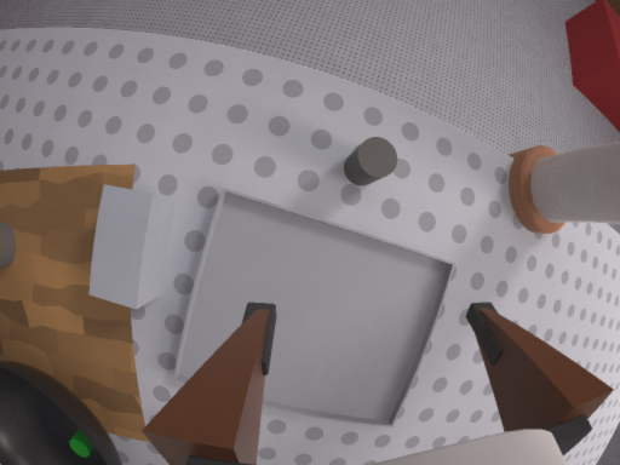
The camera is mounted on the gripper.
Q: How much further from the lens than the block near <130, 246> is the tray near <326, 309>?
Options: 0.114 m | 0.059 m
A: 0.059 m
Q: Work out how far the cylinder near <371, 161> is from the camera's viewpoint.
Options: 0.194 m | 0.351 m | 0.636 m
A: 0.194 m
Q: Order the bowl near <46, 422> and the spot at <419, 32> by distance to the camera: which is closest?
Options: the spot at <419, 32> | the bowl near <46, 422>
A: the bowl near <46, 422>
Q: In this picture, how far from the camera is the spot at <85, 369>?
Options: 0.053 m | 0.208 m | 0.105 m | 0.413 m
A: 0.208 m
Q: Which is closer to the camera if you compare the spot at <466, 144> and the spot at <361, 165>?
Options: the spot at <466, 144> | the spot at <361, 165>
A: the spot at <361, 165>
Q: Tell me the distance between the spot at <153, 79> and the tray near <326, 309>.
Options: 0.140 m | 0.082 m | 0.239 m | 0.409 m
A: 0.239 m
Q: Tell me how far into the scene the spot at <153, 79> sits, measured from the camera.
Options: 0.215 m | 0.129 m
A: 0.215 m
Q: Would you say the spot at <419, 177> lies more than 0.4 m from where the camera is?
Options: No | Yes
A: No
